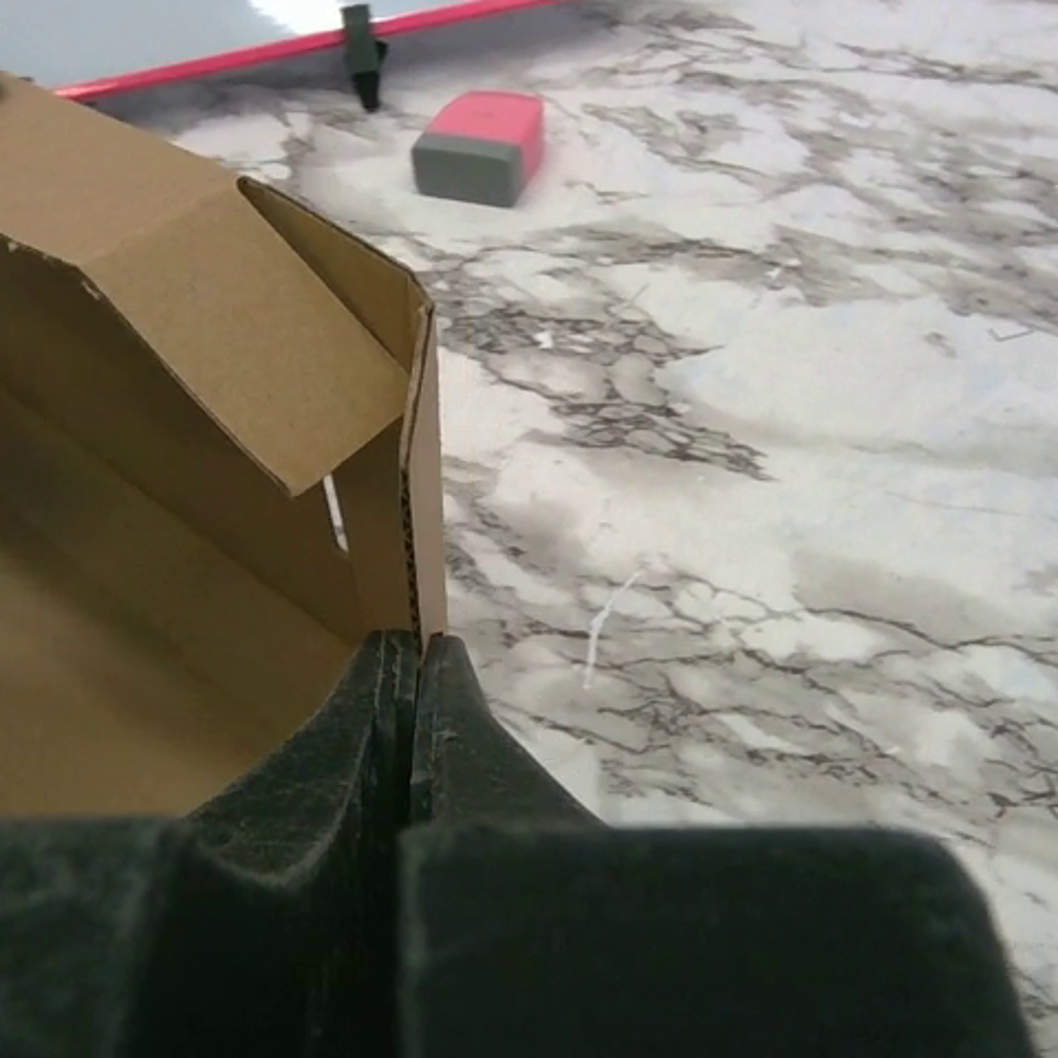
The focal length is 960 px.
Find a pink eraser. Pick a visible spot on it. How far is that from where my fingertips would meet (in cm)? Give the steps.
Where the fingertips would meet: pixel (421, 656), depth ~ 14.9 cm
Pink eraser: pixel (479, 153), depth ~ 36.4 cm
Ahead = object depth - fingertip depth = 36.4 - 14.9 = 21.5 cm
Right of the fingertips ~ 1.4 cm
Down from the fingertips ~ -16.4 cm
Straight-line distance = sqrt(ahead**2 + right**2 + down**2) = sqrt(21.5**2 + 1.4**2 + (-16.4)**2) = 27.1 cm
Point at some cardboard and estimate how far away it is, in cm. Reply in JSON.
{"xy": [5, 605], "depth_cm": 23.1}
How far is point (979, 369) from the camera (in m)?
0.298
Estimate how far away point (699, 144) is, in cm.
39.1
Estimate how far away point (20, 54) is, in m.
0.418
